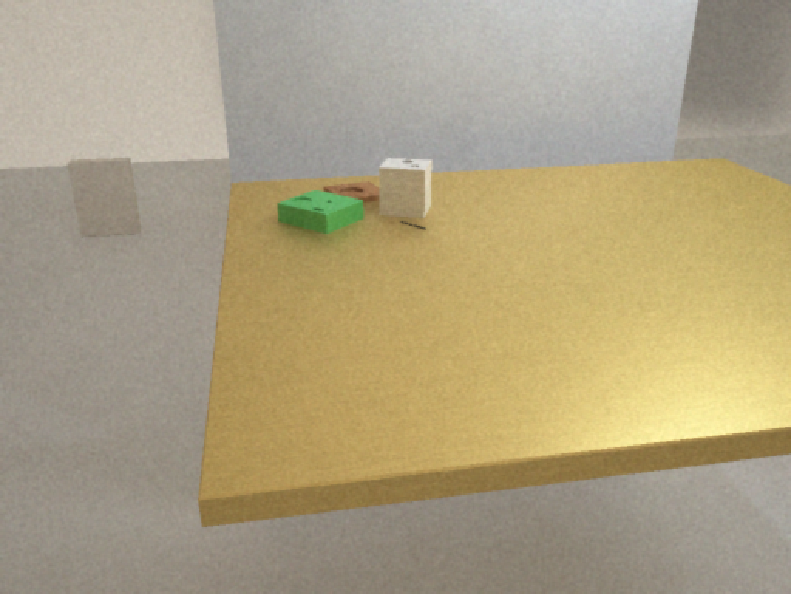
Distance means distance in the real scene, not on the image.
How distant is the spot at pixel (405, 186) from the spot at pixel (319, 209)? Approximately 14.2 cm.
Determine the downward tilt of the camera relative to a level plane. Approximately 25°.
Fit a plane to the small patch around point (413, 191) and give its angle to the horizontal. Approximately 90°.
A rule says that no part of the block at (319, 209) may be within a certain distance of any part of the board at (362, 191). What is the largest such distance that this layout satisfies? Approximately 3.3 cm.
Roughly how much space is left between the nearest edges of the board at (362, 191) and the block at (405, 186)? Approximately 2.4 cm.
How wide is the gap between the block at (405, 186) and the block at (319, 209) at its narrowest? Approximately 3.0 cm.
